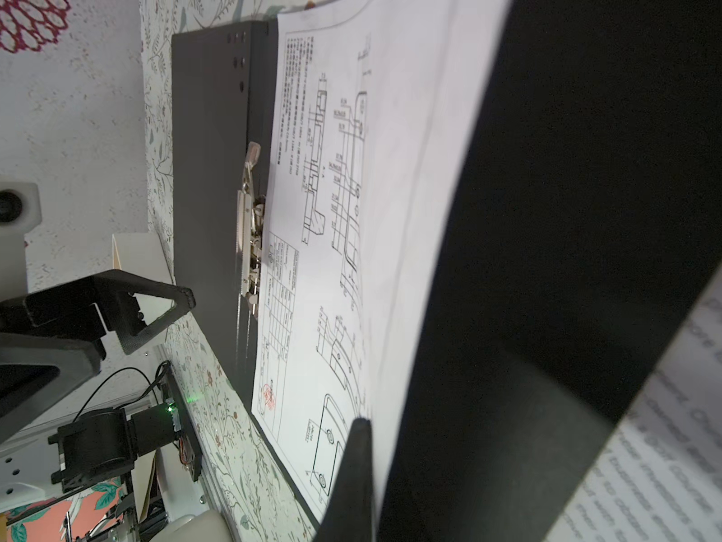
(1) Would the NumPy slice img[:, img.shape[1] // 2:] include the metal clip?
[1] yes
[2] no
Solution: [2]
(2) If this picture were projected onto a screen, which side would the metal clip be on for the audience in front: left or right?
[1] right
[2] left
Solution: [2]
